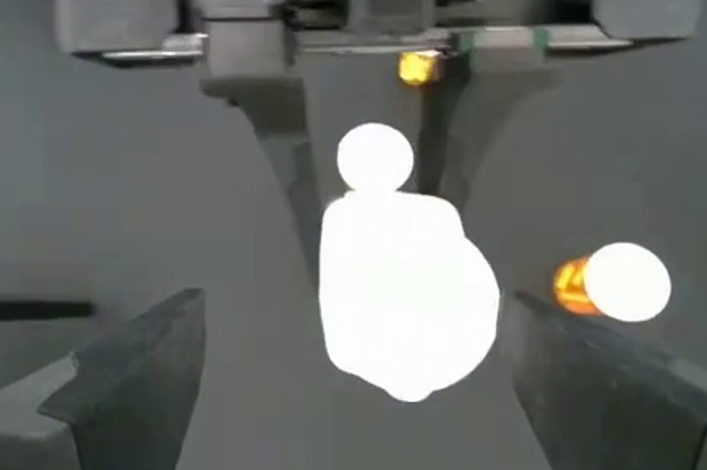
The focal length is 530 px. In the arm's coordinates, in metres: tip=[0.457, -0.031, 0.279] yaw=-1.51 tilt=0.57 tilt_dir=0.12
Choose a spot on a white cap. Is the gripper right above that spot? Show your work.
White cap: pixel (626, 273)
Where the gripper would land: (356, 311)
Gap right in the picture ≈ 0.171 m
Gap up in the picture ≈ 0.030 m
Picture right, in the arm's axes = (cos(yaw), sin(yaw)) = (cos(-1.51), sin(-1.51)) = (0.061, -0.998)
Picture up, in the arm's axes = (-sin(yaw), cos(yaw)) = (0.998, 0.061)
Move = gap right * picture right + gap up * picture up = 0.171 * (0.061, -0.998) + 0.030 * (0.998, 0.061) = (0.040, -0.169) m
Target = tip + move = (0.457, -0.031) + (0.040, -0.169) = (0.497, -0.200) m
Distance to move = sqrt(0.040^2 + (-0.169)^2) = 0.174 m
Lined up (within 0.02 m)? 0.174 >= 0.02, so no
